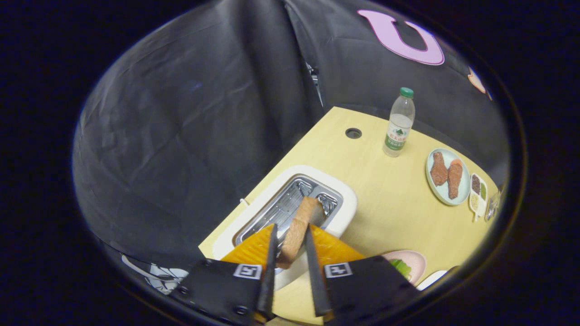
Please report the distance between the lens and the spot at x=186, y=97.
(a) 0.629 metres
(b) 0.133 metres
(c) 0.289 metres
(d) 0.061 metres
(c) 0.289 metres
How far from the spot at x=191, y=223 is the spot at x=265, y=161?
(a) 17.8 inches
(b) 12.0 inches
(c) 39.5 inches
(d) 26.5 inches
(a) 17.8 inches
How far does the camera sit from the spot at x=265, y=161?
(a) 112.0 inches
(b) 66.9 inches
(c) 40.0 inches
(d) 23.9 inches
(d) 23.9 inches
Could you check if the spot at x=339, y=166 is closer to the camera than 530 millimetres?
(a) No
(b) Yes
(b) Yes
